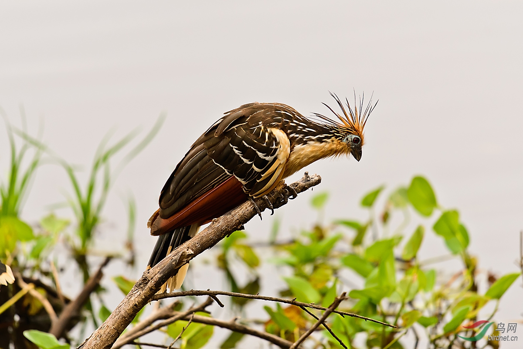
The true width of the hoatzin bird at <246, 165> is 0.19 meters.
The distance from the camera to the hoatzin bird at <246, 165> comes out to 1.75 meters.
In this image, the depth of the thin branch at <262, 298> is roughly 1.59 meters.
A string stretched from the thin branch at <262, 298> to the hoatzin bird at <246, 165> would measure 0.31 meters.
